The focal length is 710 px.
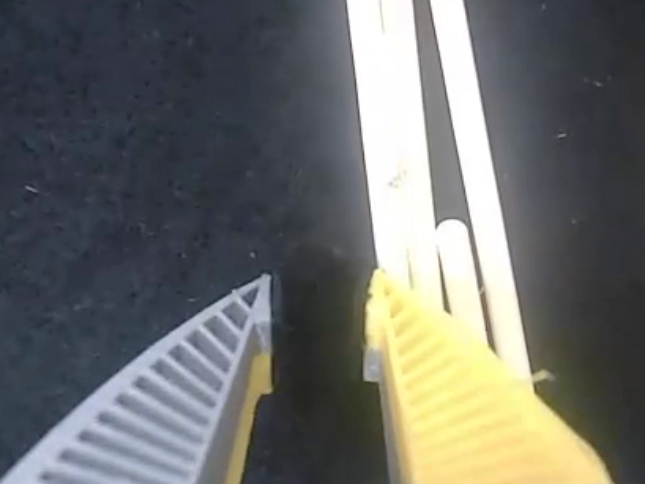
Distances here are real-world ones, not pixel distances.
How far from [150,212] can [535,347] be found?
0.259ft

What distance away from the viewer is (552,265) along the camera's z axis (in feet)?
0.450

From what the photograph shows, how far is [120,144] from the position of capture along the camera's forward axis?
0.137 meters

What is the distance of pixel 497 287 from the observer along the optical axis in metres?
0.136

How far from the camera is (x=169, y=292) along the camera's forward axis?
0.140m

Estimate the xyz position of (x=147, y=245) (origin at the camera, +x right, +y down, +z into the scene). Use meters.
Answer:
(-0.033, 0.001, 0.139)

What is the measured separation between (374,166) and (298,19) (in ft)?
0.103

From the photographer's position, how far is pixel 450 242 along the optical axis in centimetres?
13.7

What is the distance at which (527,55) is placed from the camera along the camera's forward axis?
0.438 feet

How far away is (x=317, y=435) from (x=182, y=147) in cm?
6.2

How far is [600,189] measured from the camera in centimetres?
13.6

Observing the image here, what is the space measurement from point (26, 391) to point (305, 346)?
54mm

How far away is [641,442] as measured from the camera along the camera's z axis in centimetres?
13.9

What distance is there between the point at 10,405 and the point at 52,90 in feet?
0.198

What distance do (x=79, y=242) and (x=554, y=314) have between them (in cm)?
9.3

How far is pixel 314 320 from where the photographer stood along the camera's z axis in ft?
0.459

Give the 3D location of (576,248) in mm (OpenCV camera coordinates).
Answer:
(50, 1, 137)

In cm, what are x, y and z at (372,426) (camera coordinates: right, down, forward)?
(1.0, 3.6, 14.1)
